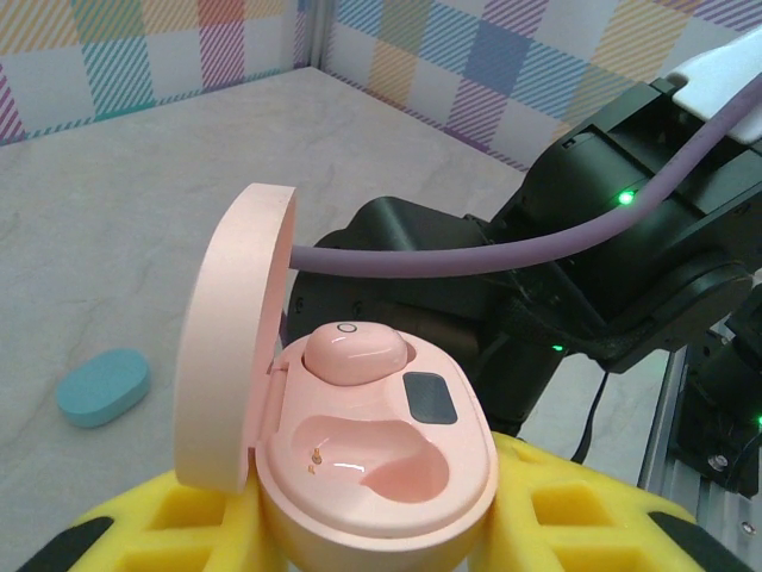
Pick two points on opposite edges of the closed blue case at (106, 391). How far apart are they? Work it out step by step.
Physical span ≈ 4.4 cm
Opposite edges: (88, 362), (121, 414)
Span in pixels = √((121 - 88)² + (414 - 362)²) = 62 px
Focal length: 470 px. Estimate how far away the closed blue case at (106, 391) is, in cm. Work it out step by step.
Depth = focal length × physical span / span in pixels = 470 × 4.4 / 62 = 33.4 cm
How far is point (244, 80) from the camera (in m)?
0.793
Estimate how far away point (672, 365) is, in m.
0.480
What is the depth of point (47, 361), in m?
0.344
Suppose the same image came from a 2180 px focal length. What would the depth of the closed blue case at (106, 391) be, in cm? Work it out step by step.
Depth = focal length × physical span / span in pixels = 2180 × 4.4 / 62 = 154.7 cm
